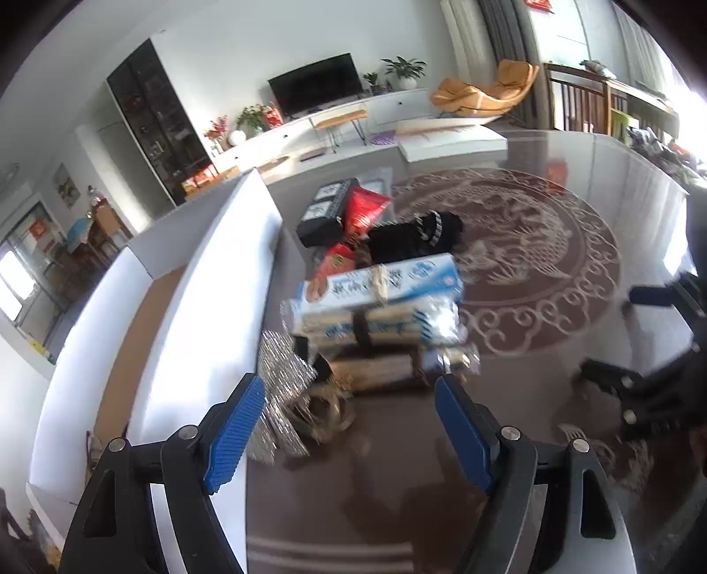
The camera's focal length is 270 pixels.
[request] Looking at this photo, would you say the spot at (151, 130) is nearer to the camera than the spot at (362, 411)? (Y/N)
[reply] N
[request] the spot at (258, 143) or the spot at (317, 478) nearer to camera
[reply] The spot at (317, 478)
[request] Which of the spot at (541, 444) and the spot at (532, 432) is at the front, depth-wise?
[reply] The spot at (541, 444)
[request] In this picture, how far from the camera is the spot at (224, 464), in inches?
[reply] Approx. 2.6 inches
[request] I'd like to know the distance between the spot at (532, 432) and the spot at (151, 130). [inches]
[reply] Approx. 150.7 inches
